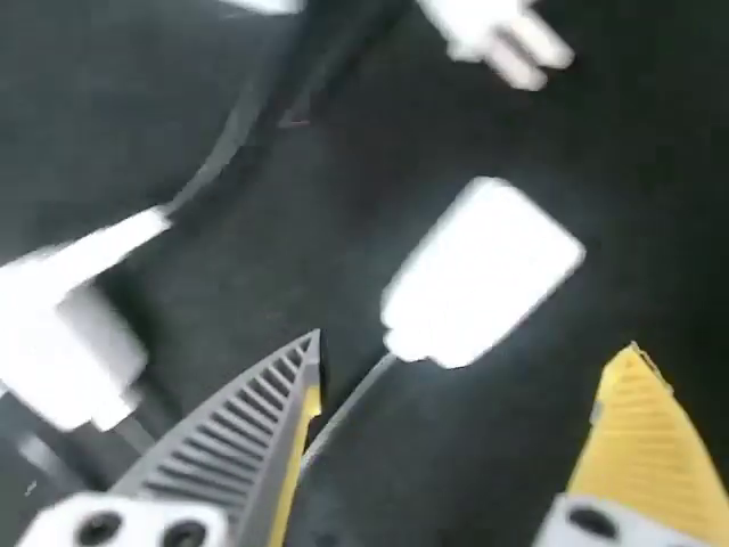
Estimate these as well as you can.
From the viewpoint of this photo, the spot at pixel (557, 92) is 145 millimeters away.
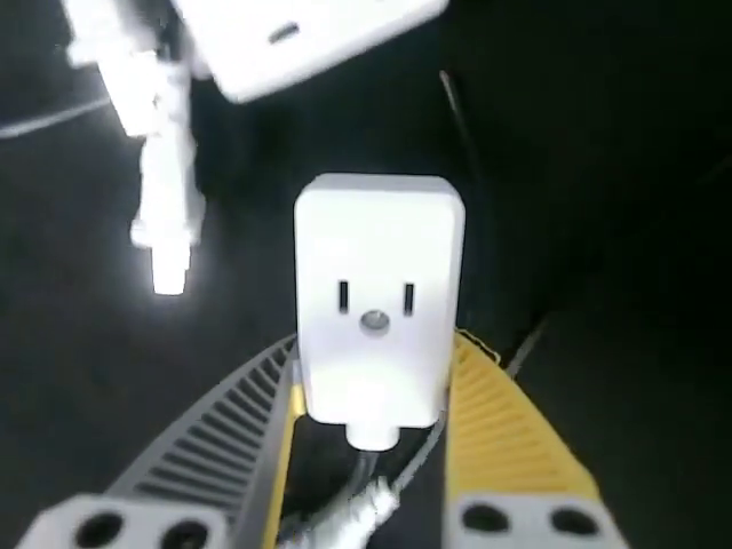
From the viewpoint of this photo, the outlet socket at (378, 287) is 107 millimeters away.
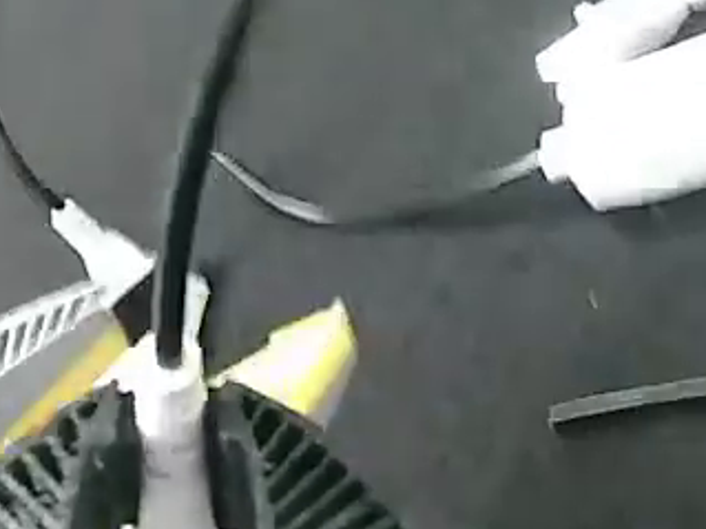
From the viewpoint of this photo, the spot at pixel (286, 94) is 369 millimeters away.
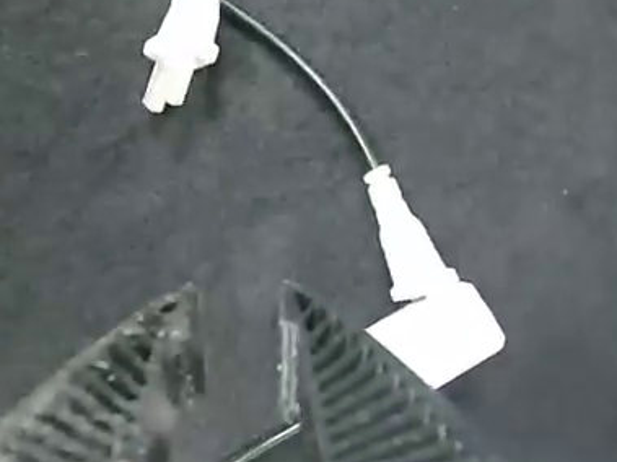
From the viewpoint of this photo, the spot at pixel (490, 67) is 232 millimeters away.
